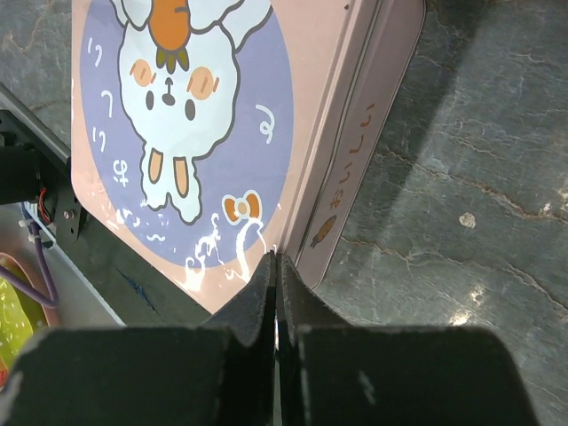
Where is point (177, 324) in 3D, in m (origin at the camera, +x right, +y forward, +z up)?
(-0.093, 0.307, -0.098)

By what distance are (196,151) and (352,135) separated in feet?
0.239

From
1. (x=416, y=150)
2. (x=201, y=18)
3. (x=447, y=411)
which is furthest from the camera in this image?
(x=416, y=150)

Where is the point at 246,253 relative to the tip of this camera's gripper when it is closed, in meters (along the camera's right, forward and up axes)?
(-0.015, 0.011, 0.003)

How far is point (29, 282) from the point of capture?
1.470 ft

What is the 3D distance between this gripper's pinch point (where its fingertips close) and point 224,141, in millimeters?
57

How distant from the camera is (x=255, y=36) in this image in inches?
5.13

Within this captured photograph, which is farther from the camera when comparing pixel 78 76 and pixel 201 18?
pixel 78 76

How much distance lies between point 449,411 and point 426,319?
16.9cm

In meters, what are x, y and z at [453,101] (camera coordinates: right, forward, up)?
(0.077, 0.155, 0.050)

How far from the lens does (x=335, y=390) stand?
1.17 inches

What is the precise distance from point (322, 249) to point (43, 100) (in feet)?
1.193

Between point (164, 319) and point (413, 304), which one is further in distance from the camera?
point (164, 319)

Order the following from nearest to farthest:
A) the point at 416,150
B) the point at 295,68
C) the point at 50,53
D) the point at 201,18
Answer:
the point at 295,68, the point at 201,18, the point at 416,150, the point at 50,53

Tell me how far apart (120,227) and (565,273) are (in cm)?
23.7

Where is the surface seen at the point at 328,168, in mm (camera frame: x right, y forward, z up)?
(19, 141, 18)

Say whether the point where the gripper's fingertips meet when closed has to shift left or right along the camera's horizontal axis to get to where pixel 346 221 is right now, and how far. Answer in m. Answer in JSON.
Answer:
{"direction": "right", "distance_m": 0.038}

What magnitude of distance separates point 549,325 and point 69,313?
0.489 metres

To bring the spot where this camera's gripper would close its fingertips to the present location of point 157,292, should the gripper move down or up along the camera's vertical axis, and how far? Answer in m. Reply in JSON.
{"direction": "down", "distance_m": 0.051}

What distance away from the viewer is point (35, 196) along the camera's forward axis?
0.387m

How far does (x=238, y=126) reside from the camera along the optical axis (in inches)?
5.70

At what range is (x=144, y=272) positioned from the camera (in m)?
0.322

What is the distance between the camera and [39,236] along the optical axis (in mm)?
446

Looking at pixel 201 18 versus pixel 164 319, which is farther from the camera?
pixel 164 319

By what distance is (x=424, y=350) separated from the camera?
0.032 m

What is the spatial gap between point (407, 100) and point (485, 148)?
41mm

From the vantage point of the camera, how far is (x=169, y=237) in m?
0.194
